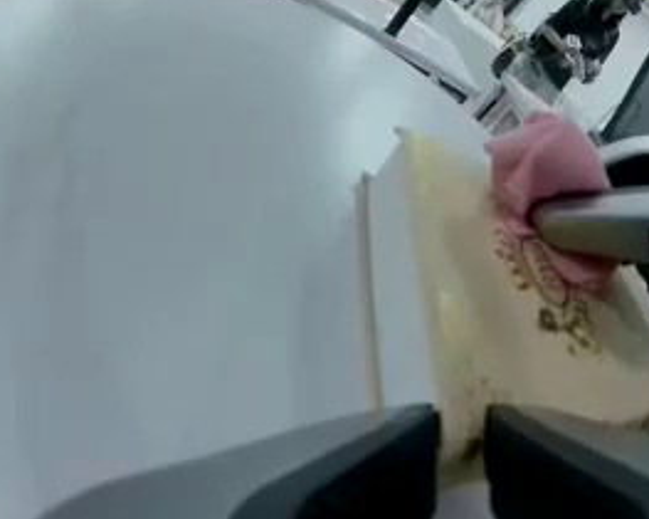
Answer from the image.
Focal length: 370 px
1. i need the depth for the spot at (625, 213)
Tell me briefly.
134 mm.
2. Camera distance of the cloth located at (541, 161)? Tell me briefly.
155 mm or so.
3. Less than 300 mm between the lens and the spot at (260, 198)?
Yes
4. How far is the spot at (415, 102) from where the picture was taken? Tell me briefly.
It's about 327 mm away.
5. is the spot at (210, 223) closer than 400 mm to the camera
Yes
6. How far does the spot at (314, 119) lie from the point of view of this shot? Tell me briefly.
240 mm.
